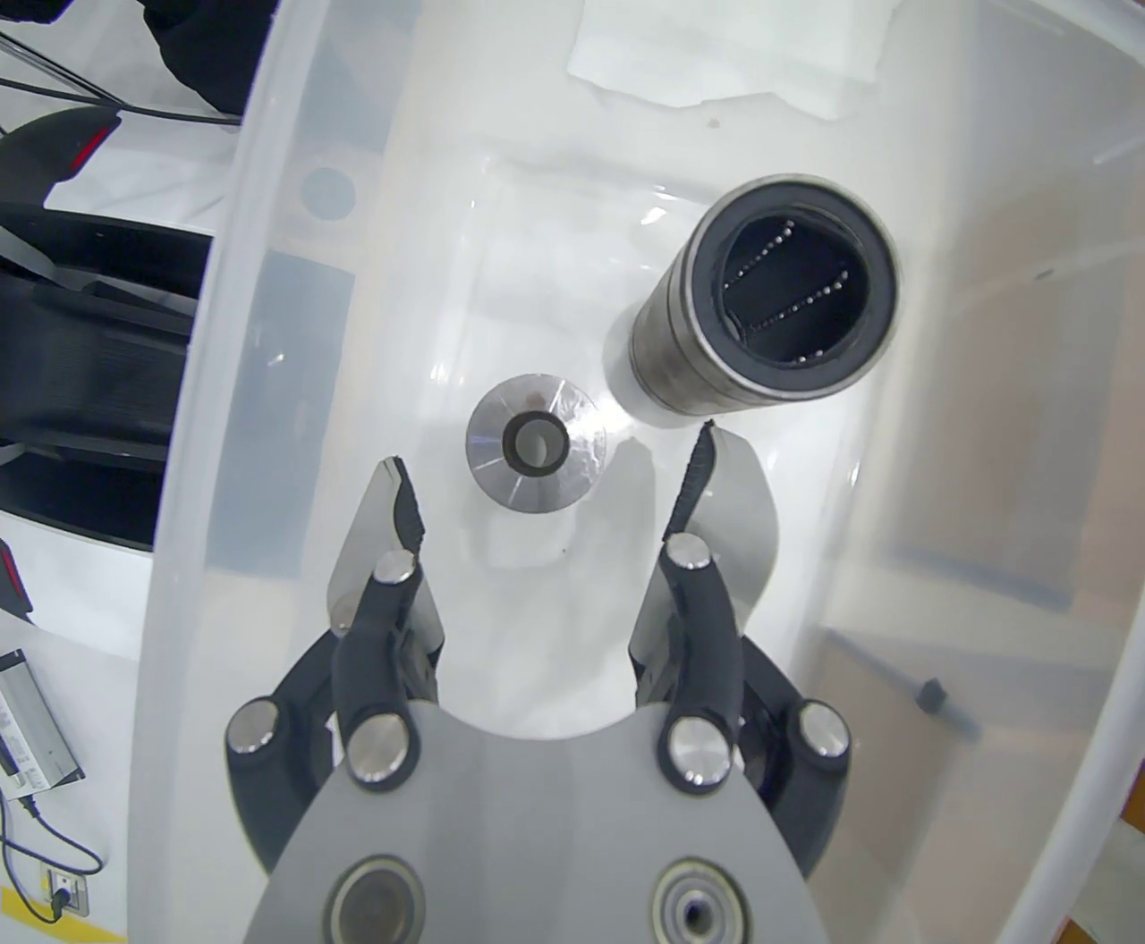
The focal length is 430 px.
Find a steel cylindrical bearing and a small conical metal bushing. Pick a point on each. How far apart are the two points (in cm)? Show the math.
Steel cylindrical bearing: at (765, 307), depth ≈ 12.2 cm
Small conical metal bushing: at (536, 441), depth ≈ 11.5 cm
Difference in the image plane ≈ 7.7 cm
Depth difference = 12.2 - 11.5 = 0.7 cm
Straight-line distance = √(difference in the image plane² + depth difference²) = √(7.7² + 0.7²) = 7.7 cm
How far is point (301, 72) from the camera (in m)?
0.07
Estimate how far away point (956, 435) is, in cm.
12.8
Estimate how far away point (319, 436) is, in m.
0.16
